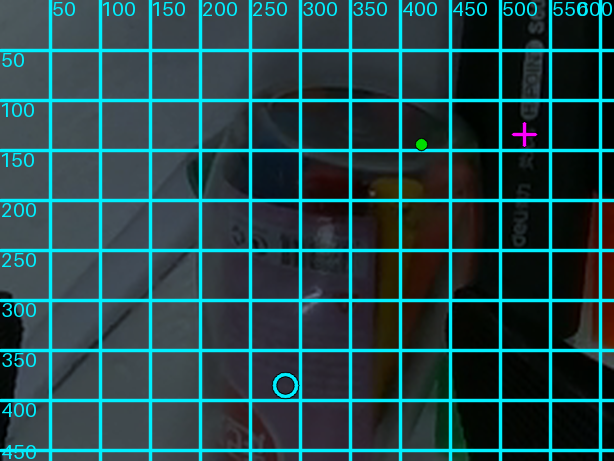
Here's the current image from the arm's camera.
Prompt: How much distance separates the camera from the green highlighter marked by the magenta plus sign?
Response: About 6.7 in.

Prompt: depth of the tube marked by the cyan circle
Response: About 6.5 in.

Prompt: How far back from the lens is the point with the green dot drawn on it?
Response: About 6.0 in.

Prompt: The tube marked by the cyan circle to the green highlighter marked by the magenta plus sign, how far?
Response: About 2.4 in.

